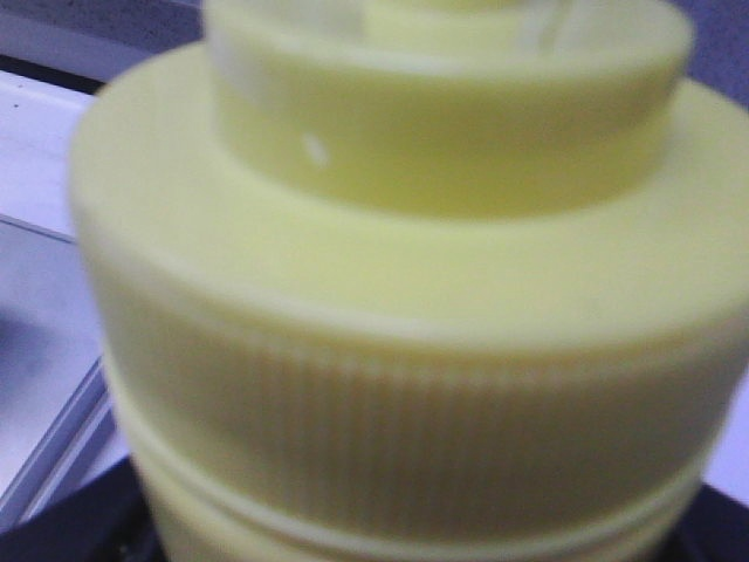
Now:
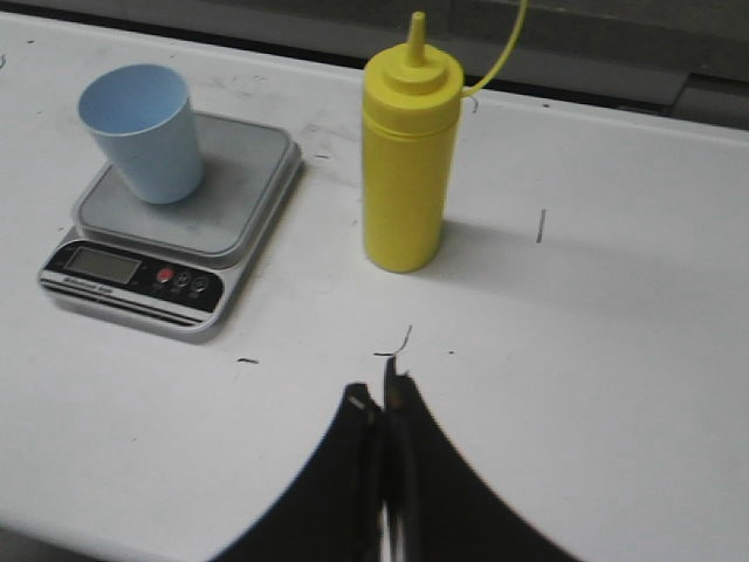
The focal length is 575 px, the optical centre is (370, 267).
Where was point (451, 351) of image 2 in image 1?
out of view
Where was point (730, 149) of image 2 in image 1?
out of view
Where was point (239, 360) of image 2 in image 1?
out of view
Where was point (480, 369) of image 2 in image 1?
out of view
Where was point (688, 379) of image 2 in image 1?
out of view
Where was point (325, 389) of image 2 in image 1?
out of view
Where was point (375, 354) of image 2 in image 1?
out of view
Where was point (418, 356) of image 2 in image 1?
out of view
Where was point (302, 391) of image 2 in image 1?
out of view
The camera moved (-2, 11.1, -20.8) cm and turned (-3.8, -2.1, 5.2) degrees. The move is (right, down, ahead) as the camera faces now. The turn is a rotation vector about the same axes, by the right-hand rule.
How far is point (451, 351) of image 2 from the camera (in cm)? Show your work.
In image 1: out of view, so can't triangulate
Estimated depth ≈ 42.3 cm
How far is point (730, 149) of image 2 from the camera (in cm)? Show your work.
In image 1: out of view, so can't triangulate
Estimated depth ≈ 54.2 cm
